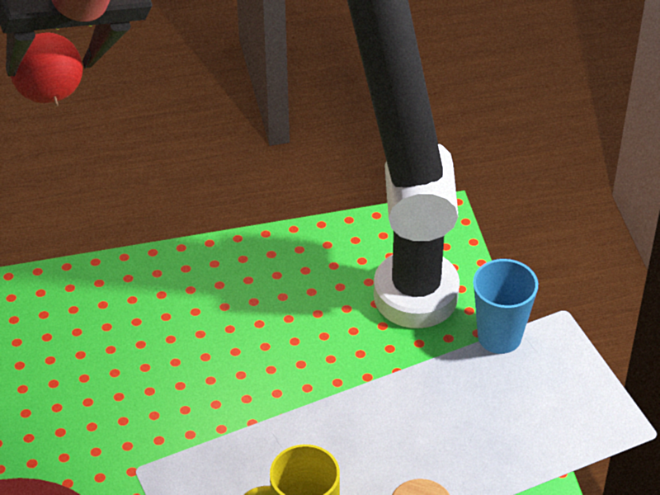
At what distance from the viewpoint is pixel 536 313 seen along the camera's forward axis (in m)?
3.12

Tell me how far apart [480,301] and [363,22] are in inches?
15.37

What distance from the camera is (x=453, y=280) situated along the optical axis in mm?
2009

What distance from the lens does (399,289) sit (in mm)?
1996

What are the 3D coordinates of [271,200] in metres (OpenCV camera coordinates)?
(-0.116, -0.091, 3.316)

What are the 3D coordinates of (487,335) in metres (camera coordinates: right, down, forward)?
(0.182, 0.102, 1.957)

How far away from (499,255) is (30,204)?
3.015 ft

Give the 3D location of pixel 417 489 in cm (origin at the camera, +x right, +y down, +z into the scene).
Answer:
(8.8, 24.6, 171.8)

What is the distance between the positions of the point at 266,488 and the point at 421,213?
354 mm

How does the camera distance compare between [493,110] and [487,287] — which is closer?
[487,287]

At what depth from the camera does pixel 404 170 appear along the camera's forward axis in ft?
6.03

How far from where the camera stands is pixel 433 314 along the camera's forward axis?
78.25 inches

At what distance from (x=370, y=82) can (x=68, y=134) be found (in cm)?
178.6

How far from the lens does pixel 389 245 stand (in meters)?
2.10

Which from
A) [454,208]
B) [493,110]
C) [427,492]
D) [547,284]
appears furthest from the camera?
[493,110]

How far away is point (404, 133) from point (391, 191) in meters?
0.10

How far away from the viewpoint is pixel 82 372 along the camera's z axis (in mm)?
1963

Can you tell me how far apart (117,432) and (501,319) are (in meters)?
0.45

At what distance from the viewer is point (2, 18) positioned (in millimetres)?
1623

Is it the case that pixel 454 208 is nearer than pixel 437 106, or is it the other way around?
pixel 454 208

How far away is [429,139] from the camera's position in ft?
5.96

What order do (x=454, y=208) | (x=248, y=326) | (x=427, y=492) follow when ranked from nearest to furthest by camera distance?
1. (x=427, y=492)
2. (x=454, y=208)
3. (x=248, y=326)
